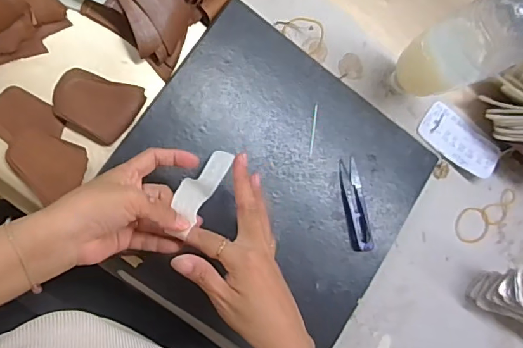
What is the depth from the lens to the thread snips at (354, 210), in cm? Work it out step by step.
Opposite edges: (340, 159), (360, 252)
Real span across the line of sight: about 10.4 cm
Span in the image = sqrt((360 - 340)^2 + (252 - 159)^2) = 95 px
Focal length: about 480 px
Distance = focal length * real span / span in the image = 480 * 10.4 / 95 = 52.5 cm
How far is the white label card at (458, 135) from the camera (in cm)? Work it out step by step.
Opposite edges: (424, 114), (494, 169)
Real span across the line of sight: about 10.8 cm
Span in the image = sqrt((494 - 424)^2 + (169 - 114)^2) = 89 px
Distance = focal length * real span / span in the image = 480 * 10.8 / 89 = 58.2 cm
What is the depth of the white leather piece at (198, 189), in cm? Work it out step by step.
Opposite edges: (221, 150), (170, 234)
Real span across the line of sight: about 9.2 cm
Span in the image = sqrt((221 - 170)^2 + (234 - 150)^2) = 98 px
Distance = focal length * real span / span in the image = 480 * 9.2 / 98 = 45.1 cm
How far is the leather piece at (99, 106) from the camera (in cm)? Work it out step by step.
Opposite edges: (54, 89), (138, 114)
Real span across the line of sight: about 9.3 cm
Span in the image = sqrt((138 - 54)^2 + (114 - 89)^2) = 88 px
Distance = focal length * real span / span in the image = 480 * 9.3 / 88 = 50.7 cm
